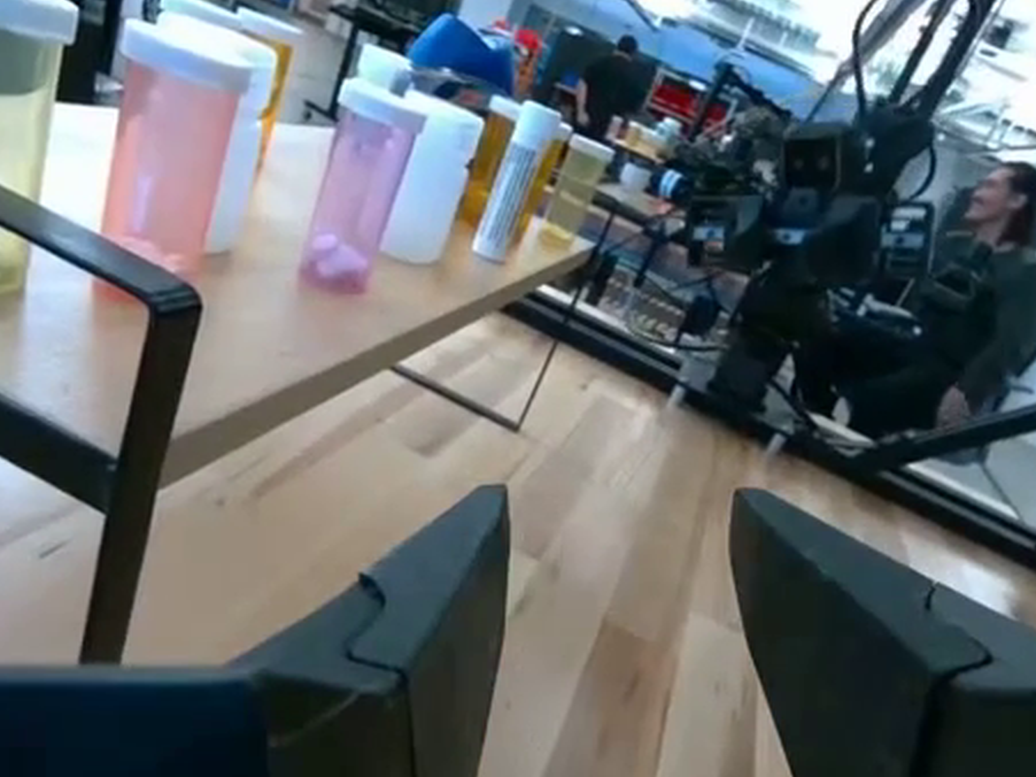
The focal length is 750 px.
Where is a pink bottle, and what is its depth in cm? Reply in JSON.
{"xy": [380, 127], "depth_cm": 21.6}
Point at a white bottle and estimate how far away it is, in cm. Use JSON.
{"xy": [538, 125], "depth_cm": 34.6}
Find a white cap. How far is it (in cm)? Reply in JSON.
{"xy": [180, 54], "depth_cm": 15.2}
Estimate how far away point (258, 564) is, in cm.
32.5
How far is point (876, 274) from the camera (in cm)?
59.7
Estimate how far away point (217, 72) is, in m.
0.158
